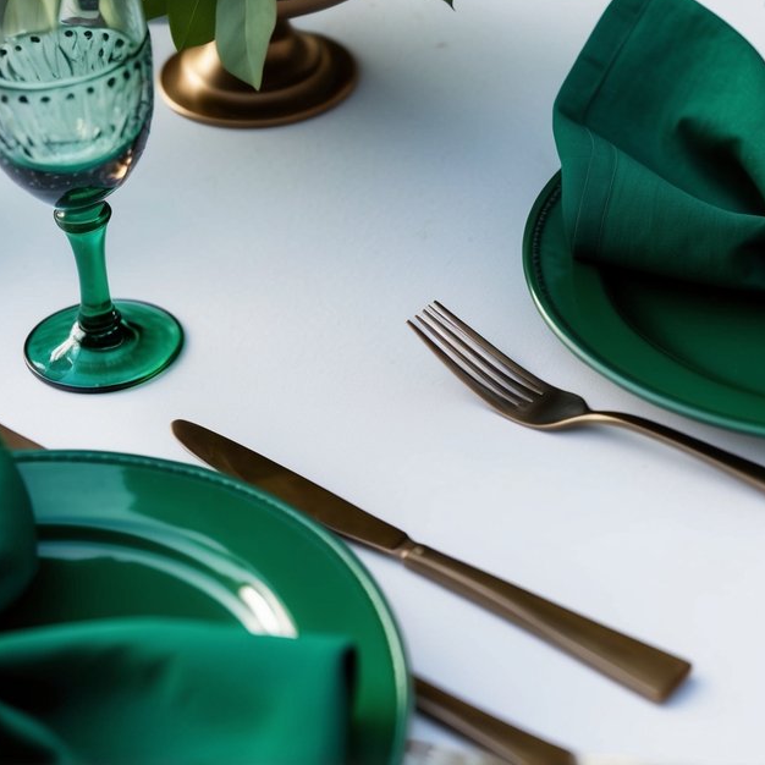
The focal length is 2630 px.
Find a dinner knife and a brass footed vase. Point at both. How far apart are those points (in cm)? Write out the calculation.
Dinner knife: at (449, 571), depth ~ 82.2 cm
Brass footed vase: at (284, 71), depth ~ 108.6 cm
Gap across the image ~ 16.7 cm
Depth gap = 108.6 - 82.2 = 26.4 cm
Total distance = sqrt(gap across the image**2 + depth gap**2) = sqrt(16.7**2 + 26.4**2) = 31.2 cm
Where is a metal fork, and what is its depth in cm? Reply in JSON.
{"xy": [573, 408], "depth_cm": 88.5}
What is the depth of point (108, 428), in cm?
89.2
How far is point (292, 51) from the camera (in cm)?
109.4
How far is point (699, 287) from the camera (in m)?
0.939
